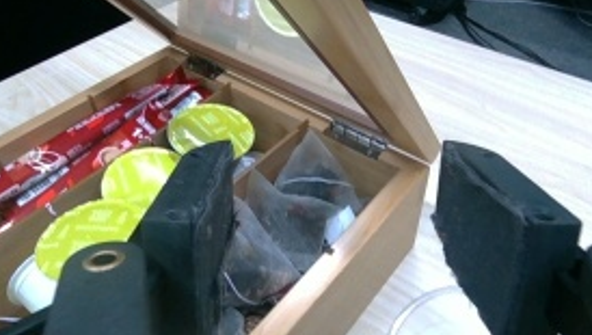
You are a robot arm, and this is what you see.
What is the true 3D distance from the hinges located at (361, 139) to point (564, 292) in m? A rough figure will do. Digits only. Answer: 0.21
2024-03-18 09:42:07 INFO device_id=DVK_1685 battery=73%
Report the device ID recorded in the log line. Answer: The device ID in the log line is DVK_1685.
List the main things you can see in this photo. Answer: There is an open wooden box holding red packets, green-topped pods and mesh bags, with black gripper fingers in front of it.
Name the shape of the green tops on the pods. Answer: Round, like flat discs.
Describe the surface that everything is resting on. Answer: It is a pale tabletop with a light wood-grain look.
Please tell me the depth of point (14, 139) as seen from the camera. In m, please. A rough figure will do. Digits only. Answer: 0.29
